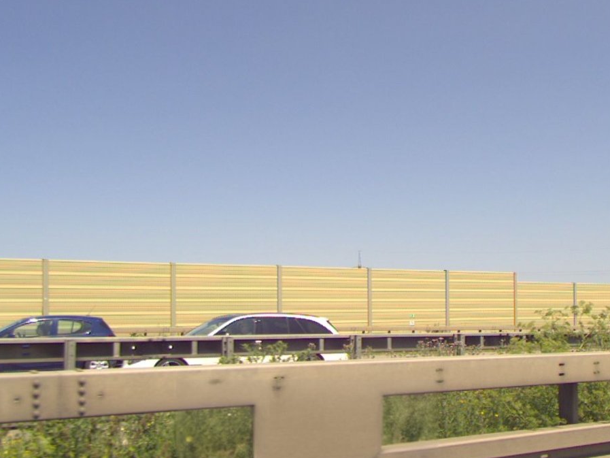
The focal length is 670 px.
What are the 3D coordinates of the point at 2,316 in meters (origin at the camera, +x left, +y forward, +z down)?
(11.21, 25.03, 3.16)

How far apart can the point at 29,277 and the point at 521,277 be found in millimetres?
26224

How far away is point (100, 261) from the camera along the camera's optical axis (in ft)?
88.4

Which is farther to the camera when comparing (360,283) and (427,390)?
(360,283)

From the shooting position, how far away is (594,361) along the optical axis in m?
4.29

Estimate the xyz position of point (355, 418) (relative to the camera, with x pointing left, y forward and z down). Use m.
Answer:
(-0.40, 5.20, 1.44)

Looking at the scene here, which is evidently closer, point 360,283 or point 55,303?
point 55,303

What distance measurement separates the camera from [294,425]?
4.30 metres

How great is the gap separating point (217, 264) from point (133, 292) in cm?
385

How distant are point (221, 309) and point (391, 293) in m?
9.25

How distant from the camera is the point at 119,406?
281 centimetres

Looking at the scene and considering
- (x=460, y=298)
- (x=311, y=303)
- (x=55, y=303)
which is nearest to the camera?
(x=55, y=303)

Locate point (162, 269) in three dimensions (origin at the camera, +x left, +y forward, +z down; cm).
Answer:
(594, 2813, 163)

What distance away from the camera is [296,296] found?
31093mm

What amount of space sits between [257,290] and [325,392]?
88.8 feet

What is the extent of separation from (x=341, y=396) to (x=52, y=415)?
1368 millimetres

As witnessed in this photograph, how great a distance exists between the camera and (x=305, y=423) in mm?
4294

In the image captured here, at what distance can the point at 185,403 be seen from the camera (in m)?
2.93

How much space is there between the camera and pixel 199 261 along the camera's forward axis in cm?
2895

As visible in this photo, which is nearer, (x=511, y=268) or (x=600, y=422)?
(x=600, y=422)

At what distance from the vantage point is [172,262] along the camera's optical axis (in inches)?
1111

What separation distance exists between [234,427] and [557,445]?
1994 mm

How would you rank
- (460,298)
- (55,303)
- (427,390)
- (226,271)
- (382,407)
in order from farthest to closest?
(460,298) → (226,271) → (55,303) → (382,407) → (427,390)
